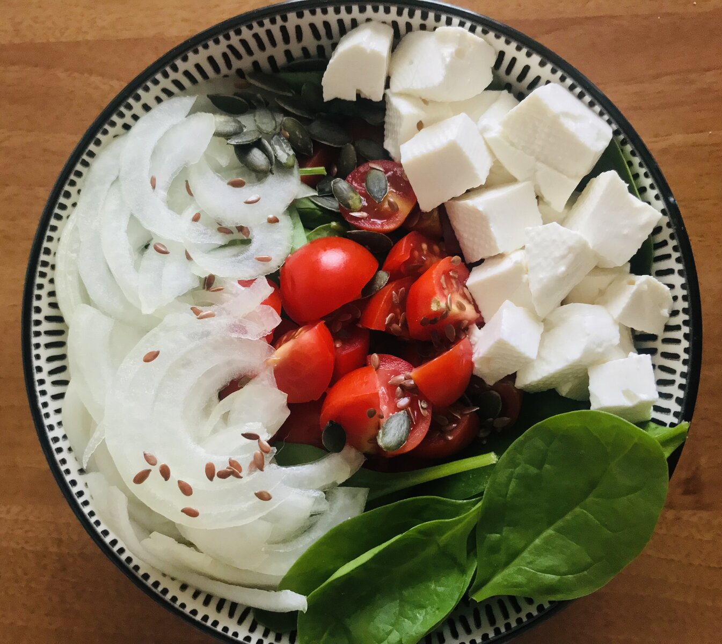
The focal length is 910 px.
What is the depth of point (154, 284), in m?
0.261
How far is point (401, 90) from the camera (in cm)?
26.8
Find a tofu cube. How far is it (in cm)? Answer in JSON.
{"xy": [442, 64], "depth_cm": 25.7}
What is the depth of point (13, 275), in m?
0.303
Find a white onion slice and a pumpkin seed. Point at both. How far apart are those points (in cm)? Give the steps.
White onion slice: pixel (238, 198), depth ≈ 26.8 cm
Pumpkin seed: pixel (269, 83), depth ≈ 27.8 cm
Difference in the image plane ≈ 3.7 cm
Depth difference = 27.8 - 26.8 = 1.0 cm
Distance = sqrt(difference in the image plane^2 + depth difference^2) = sqrt(3.7^2 + 1.0^2) = 3.8 cm
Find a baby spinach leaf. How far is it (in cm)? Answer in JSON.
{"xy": [569, 507], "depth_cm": 24.4}
